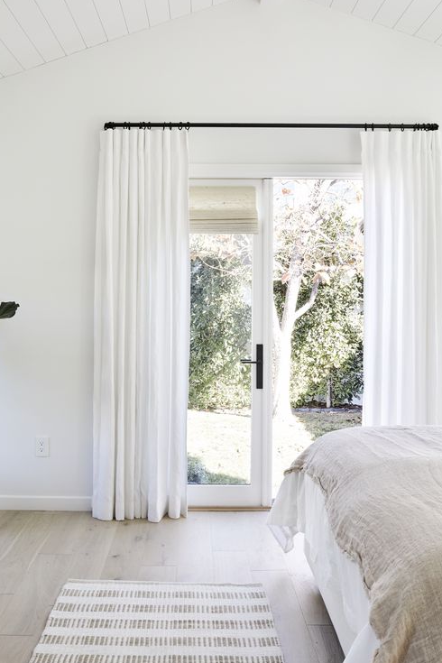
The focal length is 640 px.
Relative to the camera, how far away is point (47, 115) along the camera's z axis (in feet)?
12.3

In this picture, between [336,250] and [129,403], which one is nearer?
[129,403]

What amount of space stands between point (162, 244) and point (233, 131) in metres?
0.83

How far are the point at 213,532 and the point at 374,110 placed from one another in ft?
8.73

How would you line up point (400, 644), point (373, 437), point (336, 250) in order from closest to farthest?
point (400, 644)
point (373, 437)
point (336, 250)

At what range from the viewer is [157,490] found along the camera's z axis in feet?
12.2

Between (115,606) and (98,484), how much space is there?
113cm

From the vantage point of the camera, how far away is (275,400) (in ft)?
19.5

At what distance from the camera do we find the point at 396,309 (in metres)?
3.78

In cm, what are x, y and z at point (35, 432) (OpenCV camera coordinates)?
(-113, 61, 382)

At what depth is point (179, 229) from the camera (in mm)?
3730

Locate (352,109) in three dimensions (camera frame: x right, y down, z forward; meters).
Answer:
(0.80, -1.35, 3.86)

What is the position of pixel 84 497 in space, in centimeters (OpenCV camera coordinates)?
(-83, 100, 385)

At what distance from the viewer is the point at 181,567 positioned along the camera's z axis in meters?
3.10

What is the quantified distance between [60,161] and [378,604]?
3086 millimetres

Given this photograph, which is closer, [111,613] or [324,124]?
[111,613]

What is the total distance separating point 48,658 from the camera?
89.0 inches

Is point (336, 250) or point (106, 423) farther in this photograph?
point (336, 250)

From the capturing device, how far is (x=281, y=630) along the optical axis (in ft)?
8.36

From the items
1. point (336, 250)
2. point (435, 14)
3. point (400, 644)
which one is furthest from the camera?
point (336, 250)

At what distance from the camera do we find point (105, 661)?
2269 millimetres

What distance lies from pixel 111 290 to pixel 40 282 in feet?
1.56

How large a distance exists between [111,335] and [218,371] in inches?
28.6
